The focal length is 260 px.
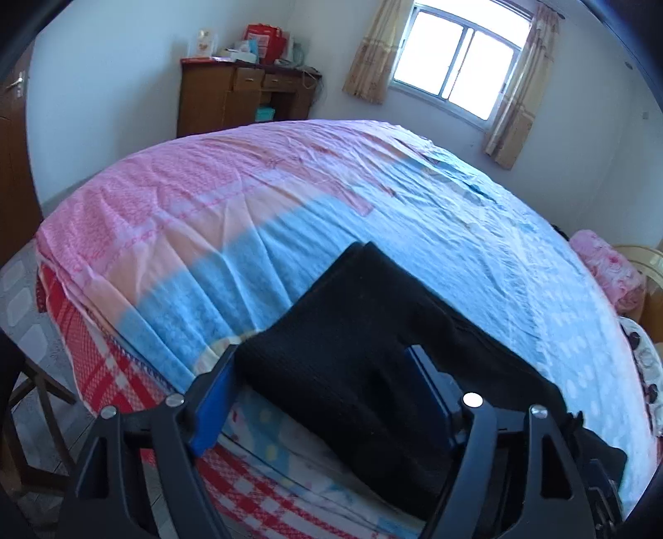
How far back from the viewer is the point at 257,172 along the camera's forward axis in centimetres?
25.7

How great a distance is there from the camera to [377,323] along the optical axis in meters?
0.14

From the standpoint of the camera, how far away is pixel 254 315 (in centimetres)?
13.8

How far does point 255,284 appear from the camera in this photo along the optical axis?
153 millimetres

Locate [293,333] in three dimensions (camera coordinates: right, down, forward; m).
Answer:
(-0.013, 0.023, 0.112)

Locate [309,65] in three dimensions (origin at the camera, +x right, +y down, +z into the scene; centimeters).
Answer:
(-14.2, -212.2, 179.7)

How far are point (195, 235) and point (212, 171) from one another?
117 millimetres

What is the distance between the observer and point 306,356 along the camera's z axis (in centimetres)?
10.5

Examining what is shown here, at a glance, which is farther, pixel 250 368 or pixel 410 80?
pixel 410 80

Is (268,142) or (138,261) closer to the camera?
(138,261)

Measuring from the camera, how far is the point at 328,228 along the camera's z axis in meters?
0.22

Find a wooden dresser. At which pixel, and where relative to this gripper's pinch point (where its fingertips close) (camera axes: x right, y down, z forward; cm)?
(245, 100), offset (-53.1, -126.7, 119.6)

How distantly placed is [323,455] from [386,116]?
2450 millimetres

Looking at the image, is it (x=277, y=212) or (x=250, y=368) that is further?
(x=277, y=212)

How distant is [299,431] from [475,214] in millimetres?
533

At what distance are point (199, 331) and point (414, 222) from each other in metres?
0.28

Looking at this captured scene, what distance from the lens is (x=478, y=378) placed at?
0.14 m

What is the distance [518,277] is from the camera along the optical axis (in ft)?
1.07

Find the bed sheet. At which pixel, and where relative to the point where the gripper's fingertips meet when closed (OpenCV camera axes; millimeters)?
[414, 232], offset (109, -95, 157)
